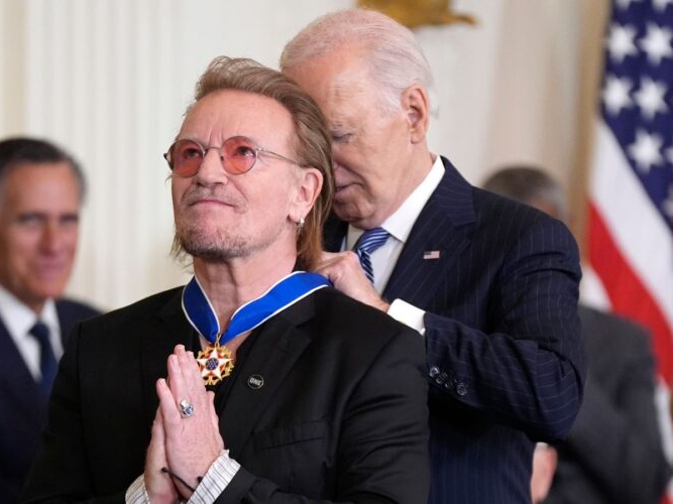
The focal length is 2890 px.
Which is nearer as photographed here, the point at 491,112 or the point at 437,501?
the point at 437,501

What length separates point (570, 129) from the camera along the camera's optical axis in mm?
14861

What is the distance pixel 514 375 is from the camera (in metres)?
5.58

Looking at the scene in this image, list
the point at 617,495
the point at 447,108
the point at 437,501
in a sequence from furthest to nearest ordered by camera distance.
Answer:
the point at 447,108 → the point at 617,495 → the point at 437,501

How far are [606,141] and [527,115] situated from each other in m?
0.55

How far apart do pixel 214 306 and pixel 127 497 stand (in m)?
0.57

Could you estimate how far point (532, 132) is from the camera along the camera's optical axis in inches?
576

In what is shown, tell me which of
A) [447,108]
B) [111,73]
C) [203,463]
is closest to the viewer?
[203,463]

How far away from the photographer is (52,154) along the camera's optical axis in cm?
985

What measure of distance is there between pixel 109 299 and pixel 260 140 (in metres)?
6.52

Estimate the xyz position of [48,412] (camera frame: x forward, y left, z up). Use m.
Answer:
(5.65, 0.56, -0.31)

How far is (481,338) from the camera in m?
5.69

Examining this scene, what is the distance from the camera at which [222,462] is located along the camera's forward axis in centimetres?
496

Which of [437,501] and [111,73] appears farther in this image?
[111,73]

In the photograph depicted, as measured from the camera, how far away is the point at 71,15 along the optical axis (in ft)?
38.1

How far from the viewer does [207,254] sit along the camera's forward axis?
17.5ft

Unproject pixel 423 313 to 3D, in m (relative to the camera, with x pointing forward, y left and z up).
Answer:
(5.73, -0.17, -0.12)

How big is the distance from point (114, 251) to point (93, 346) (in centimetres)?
627

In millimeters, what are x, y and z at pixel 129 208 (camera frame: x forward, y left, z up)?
(11939, 854, 181)

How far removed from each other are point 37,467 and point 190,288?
1.50ft

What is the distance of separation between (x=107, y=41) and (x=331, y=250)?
5224 mm

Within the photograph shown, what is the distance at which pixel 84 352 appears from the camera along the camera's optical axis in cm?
562
